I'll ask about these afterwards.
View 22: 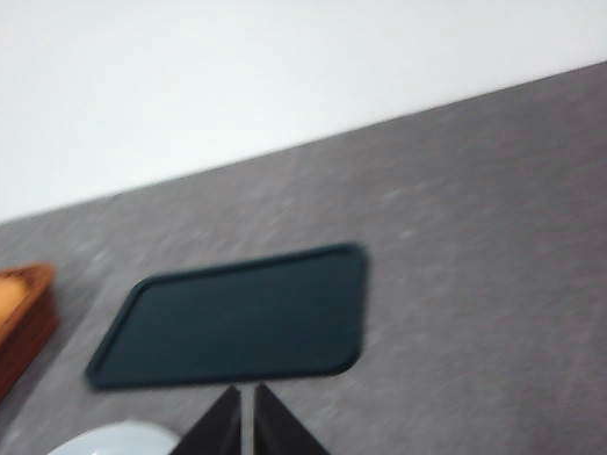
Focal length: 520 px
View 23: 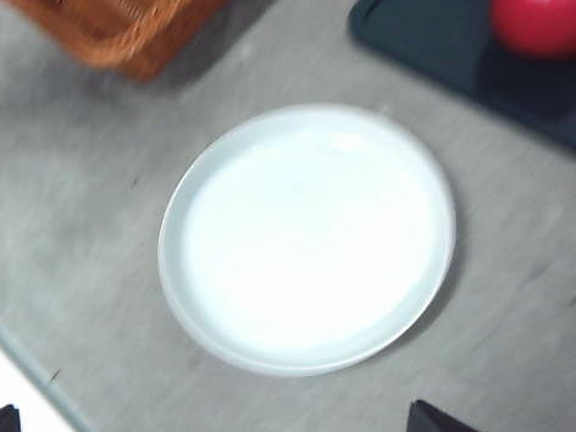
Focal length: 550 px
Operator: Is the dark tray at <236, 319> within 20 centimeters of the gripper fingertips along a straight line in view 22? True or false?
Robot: False
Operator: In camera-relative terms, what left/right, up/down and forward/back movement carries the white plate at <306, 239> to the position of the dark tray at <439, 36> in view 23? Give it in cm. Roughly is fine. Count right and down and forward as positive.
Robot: (10, -14, 2)
